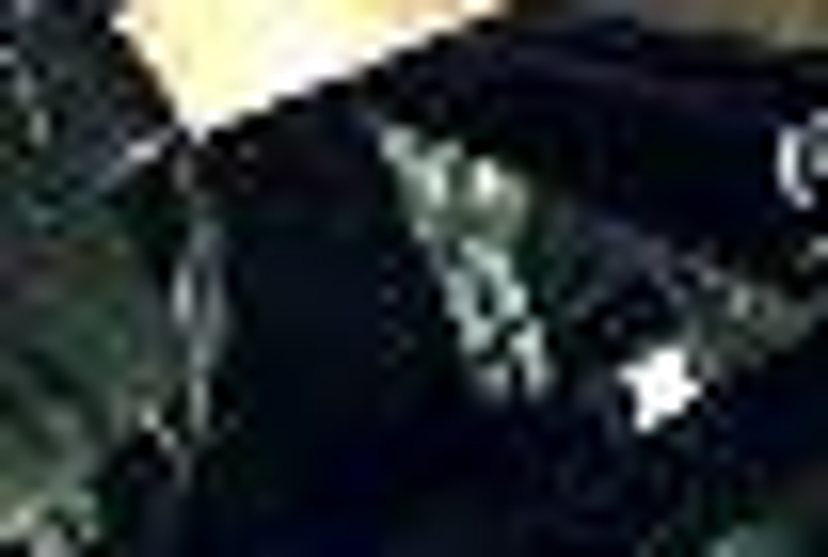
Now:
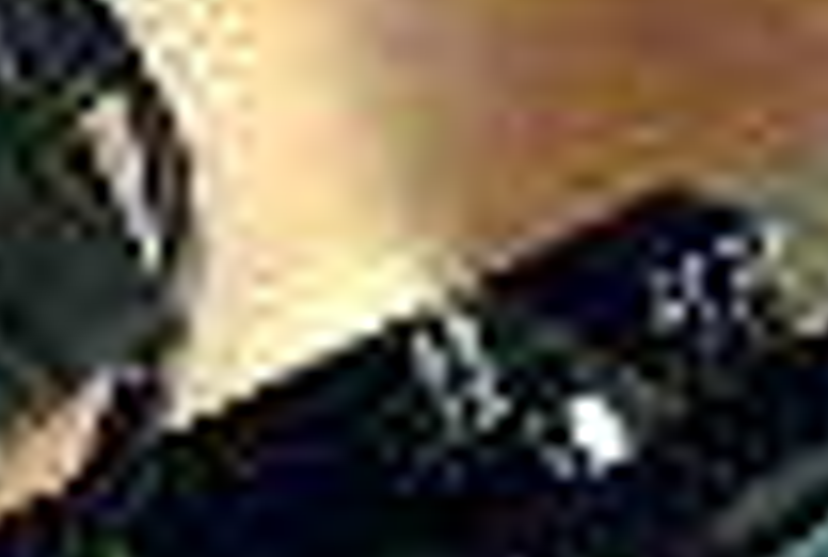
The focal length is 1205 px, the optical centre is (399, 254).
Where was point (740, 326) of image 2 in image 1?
out of view
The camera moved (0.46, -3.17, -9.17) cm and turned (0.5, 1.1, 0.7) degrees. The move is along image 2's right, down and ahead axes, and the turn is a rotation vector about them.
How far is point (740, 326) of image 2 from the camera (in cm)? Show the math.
Match in image 1: out of view, so can't triangulate
Estimated depth ≈ 36.6 cm
